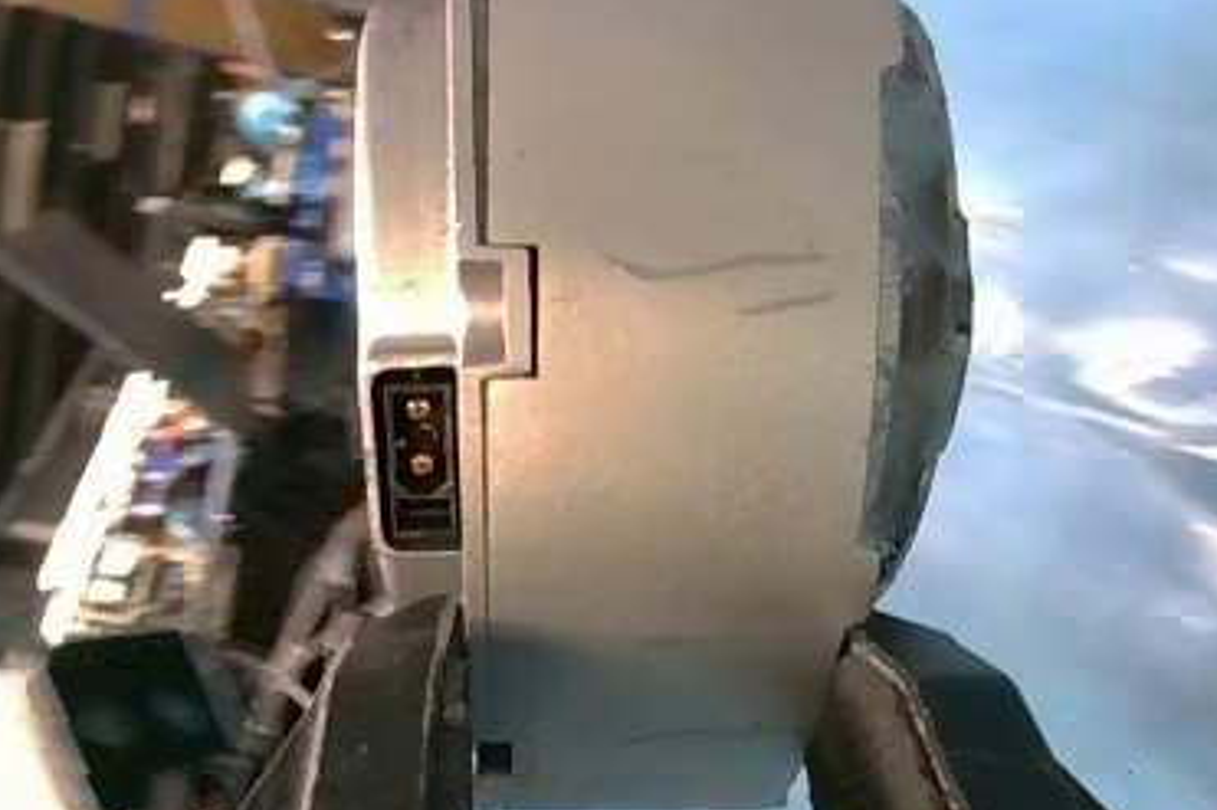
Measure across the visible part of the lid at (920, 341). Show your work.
Actual size ≈ 3.3 cm
Edge pixels: (913, 540), (931, 52)
Size in pixels = √((931 − 913)² + (540 − 52)²) = 488 px
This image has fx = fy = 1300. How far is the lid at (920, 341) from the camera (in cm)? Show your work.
Distance from the camera = focal length × actual size / size in pixels = 1300 × 3.3 / 488 = 8.8 cm
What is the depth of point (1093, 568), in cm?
18.6
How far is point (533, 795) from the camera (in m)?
0.101
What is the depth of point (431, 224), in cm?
9.2
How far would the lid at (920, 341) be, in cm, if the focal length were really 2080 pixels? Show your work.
Distance from the camera = focal length × actual size / size in pixels = 2080 × 3.3 / 488 = 14.1 cm
